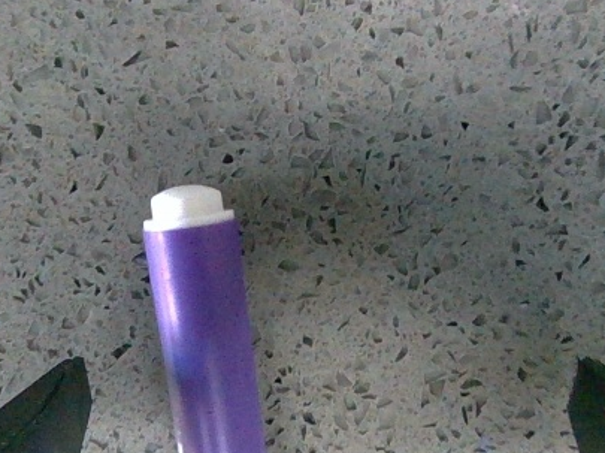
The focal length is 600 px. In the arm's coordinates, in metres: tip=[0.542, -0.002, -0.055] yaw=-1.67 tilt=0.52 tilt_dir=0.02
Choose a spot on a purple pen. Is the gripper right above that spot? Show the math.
Purple pen: at (190, 233)
Where the gripper would land: (319, 374)
Error right in the picture ≈ -0.021 m
Error up in the picture ≈ 0.024 m
Picture right, in the arm's axes = (cos(yaw), sin(yaw)) = (cos(-1.67), sin(-1.67)) = (-0.099, -0.995)
Picture up, in the arm's axes = (-sin(yaw), cos(yaw)) = (0.995, -0.099)
Move = error right × picture right + error up × picture up = -0.021 × (-0.099, -0.995) + 0.024 × (0.995, -0.099) = (0.026, 0.019) m
New position = tip + move = (0.542, -0.002) + (0.026, 0.019) = (0.568, 0.017) m
Distance to move = √(0.026² + 0.019²) = 0.032 m
Lined up (within 0.02 m)? 0.032 ≥ 0.02, so no
